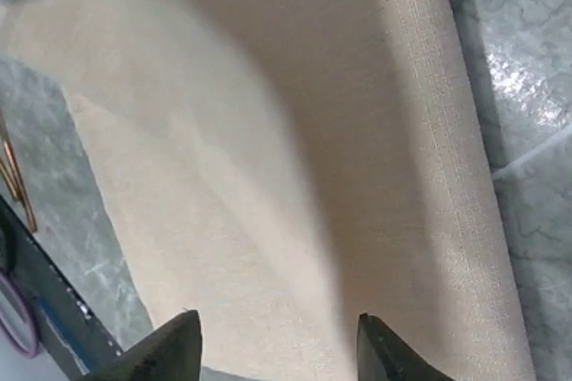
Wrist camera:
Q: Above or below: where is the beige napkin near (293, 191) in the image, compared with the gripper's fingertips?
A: Above.
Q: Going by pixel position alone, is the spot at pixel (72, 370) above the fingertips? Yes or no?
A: No.
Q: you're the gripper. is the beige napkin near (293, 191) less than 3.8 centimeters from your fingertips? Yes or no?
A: No.
